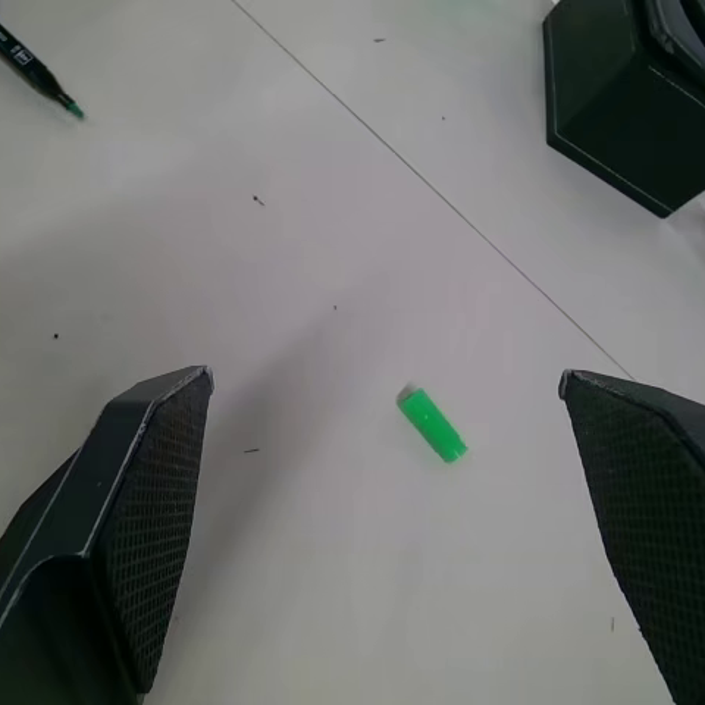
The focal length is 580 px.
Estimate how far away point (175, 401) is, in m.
0.080
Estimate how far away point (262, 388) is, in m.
0.202
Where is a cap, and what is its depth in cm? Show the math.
Pixel: (431, 423)
Edge pixels: (402, 390), (460, 456)
Size in pixels = sqrt((460 - 402)^2 + (456 - 390)^2) = 88 px
Real size ≈ 3.4 cm
Depth = focal length * real size / size in pixels = 580 * 3.4 / 88 = 22.4 cm
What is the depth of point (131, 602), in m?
0.065
